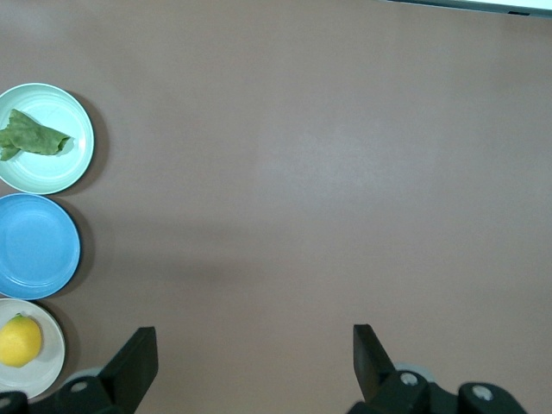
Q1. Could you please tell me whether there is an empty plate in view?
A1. Yes, one of the plates is empty.

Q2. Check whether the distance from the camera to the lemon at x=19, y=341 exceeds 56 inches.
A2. no

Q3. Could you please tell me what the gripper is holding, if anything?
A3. The gripper is not holding anything.

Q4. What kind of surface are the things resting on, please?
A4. A plain, smooth, brownish-beige surface

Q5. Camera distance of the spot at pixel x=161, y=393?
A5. 25.5 inches

